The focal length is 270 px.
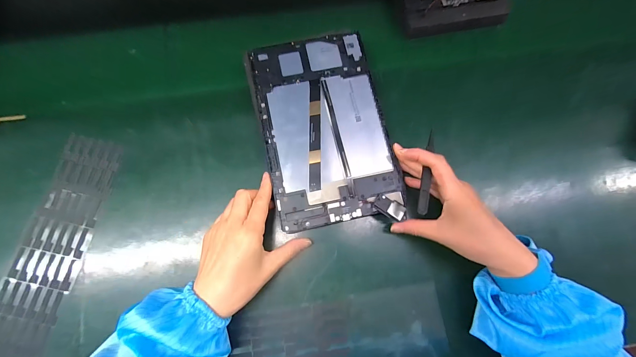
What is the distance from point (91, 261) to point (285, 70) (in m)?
0.328

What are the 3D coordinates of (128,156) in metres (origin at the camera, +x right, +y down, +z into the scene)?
(-0.243, -0.028, 0.350)

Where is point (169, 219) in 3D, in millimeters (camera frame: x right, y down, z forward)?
(-184, 51, 338)

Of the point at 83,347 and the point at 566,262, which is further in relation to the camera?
the point at 566,262

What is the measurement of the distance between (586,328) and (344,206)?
0.789 feet

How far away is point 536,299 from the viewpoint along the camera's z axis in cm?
26.4

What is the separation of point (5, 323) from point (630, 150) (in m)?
0.804

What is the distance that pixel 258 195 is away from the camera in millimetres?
312

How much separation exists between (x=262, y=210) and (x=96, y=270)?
0.211m

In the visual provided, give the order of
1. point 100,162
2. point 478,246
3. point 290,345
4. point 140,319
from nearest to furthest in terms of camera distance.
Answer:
point 140,319 < point 478,246 < point 290,345 < point 100,162

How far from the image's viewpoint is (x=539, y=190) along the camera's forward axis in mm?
353

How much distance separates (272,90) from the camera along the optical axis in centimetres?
34.8

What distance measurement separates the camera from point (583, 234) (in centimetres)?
34.8

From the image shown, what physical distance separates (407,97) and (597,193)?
0.891 ft

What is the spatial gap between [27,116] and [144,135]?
0.503 feet

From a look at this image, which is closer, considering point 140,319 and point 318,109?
point 140,319

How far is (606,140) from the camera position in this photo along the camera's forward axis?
1.213ft

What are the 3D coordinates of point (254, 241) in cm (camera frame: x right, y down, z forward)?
(-6.5, 6.4, 27.8)

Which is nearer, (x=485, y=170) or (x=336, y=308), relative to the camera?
(x=336, y=308)

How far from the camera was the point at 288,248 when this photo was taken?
0.307 metres

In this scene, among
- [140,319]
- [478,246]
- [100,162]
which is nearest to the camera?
[140,319]

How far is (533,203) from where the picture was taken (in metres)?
0.349

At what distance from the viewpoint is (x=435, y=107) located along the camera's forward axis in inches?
15.27
